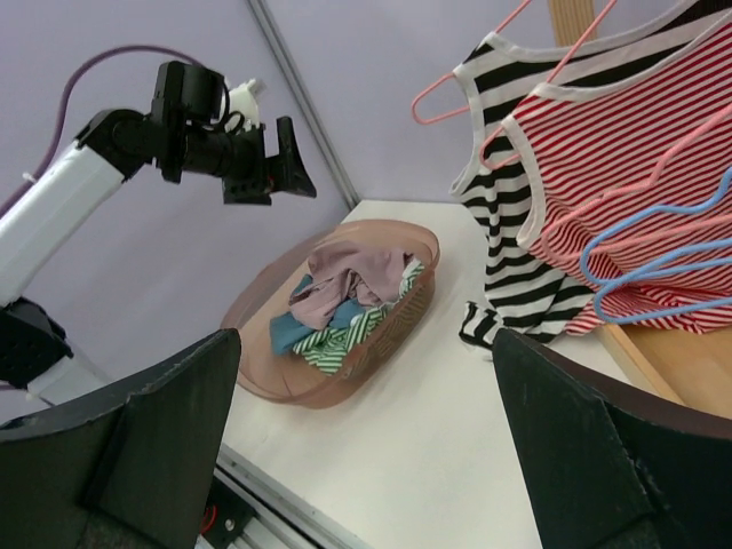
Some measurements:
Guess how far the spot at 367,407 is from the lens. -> ~716 millimeters
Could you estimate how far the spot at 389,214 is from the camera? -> ~1137 millimeters
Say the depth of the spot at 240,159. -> ~569 millimeters
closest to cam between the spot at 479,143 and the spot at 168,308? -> the spot at 479,143
